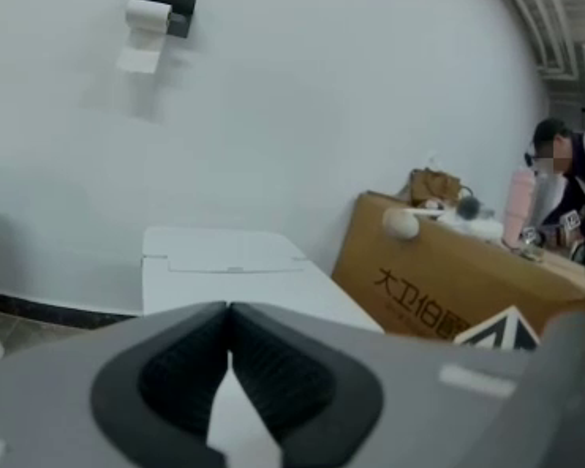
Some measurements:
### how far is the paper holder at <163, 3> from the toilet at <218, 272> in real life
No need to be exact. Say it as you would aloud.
sixty-five centimetres

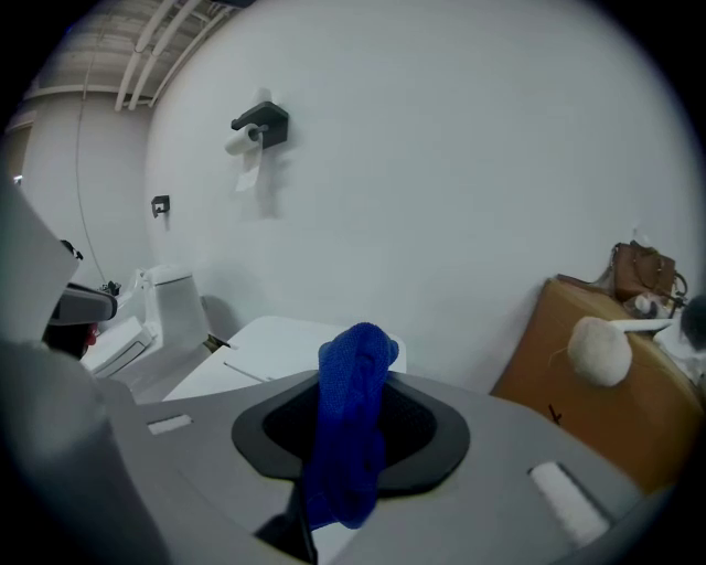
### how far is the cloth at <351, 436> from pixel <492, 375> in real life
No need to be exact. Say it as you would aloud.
sixty-three centimetres

